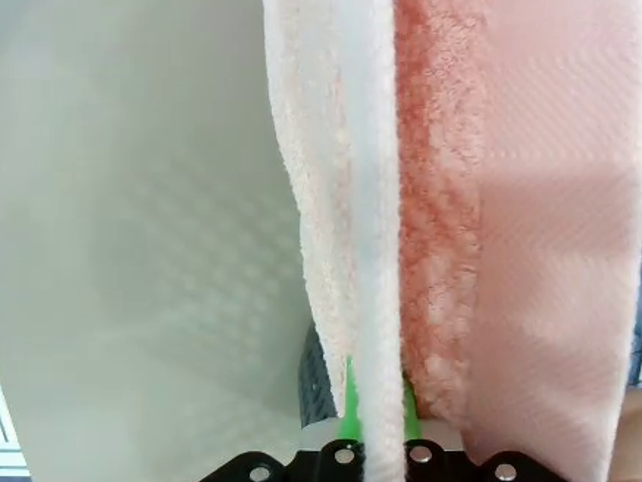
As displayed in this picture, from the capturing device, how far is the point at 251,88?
450mm

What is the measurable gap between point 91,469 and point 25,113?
0.367 meters

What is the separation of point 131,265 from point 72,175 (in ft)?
0.320

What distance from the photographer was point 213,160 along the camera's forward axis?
45.9 cm

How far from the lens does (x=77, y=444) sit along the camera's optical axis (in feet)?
1.615

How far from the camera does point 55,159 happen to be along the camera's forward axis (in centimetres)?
43.1

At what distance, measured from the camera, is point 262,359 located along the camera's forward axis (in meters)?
0.509

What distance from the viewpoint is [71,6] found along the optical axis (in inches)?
15.85

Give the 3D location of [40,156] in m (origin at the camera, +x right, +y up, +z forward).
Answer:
(-0.252, 0.076, 0.428)

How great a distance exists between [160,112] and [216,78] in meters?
0.057

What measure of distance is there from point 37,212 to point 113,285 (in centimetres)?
9.9

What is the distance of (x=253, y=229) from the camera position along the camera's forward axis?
480mm

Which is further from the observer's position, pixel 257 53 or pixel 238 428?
pixel 238 428

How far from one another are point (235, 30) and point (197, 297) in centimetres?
24.3

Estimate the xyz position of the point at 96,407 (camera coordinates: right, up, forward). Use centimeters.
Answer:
(-23.0, -16.6, 48.9)

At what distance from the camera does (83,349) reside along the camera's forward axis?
473 mm

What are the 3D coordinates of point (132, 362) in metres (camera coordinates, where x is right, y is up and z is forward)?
(-0.184, -0.116, 0.486)

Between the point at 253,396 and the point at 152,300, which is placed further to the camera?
the point at 253,396

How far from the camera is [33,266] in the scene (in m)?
0.447

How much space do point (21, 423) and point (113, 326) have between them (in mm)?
163

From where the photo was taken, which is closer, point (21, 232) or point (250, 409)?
point (21, 232)
